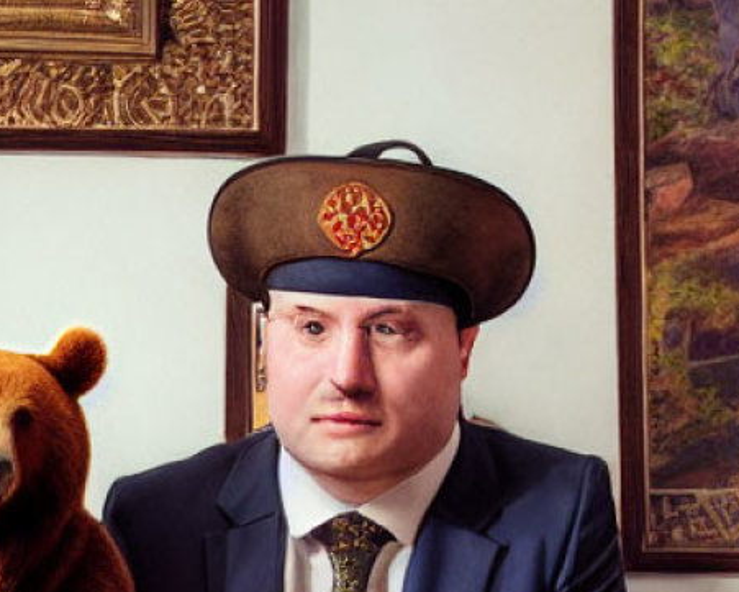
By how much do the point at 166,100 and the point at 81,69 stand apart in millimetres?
152

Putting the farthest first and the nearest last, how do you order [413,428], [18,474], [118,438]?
1. [118,438]
2. [413,428]
3. [18,474]

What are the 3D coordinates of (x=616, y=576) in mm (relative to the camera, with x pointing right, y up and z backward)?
(307, -348, -1634)

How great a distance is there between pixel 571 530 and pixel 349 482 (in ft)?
0.93

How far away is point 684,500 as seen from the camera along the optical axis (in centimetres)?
228

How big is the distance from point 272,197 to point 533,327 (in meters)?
0.87

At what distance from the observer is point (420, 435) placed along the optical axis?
1.52m

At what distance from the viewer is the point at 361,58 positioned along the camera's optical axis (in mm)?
2359

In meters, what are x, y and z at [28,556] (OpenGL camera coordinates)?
(-0.32, -0.25, -1.30)

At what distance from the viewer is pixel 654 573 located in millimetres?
2269

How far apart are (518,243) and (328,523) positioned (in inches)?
15.9

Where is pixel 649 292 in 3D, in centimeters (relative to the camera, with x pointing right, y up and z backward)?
(49, 1, -232)

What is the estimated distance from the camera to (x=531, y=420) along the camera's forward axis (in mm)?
2298

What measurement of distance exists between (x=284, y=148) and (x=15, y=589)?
1174mm

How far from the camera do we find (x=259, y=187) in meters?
1.57

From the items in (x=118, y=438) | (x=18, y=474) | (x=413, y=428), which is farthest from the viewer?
(x=118, y=438)

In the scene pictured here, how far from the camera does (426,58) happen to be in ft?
7.75

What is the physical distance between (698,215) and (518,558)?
968mm

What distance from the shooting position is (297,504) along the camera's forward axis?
5.25ft

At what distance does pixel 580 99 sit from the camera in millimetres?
2359

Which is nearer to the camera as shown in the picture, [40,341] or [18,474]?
[18,474]

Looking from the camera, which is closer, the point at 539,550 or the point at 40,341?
the point at 539,550

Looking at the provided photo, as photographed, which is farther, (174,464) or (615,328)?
(615,328)
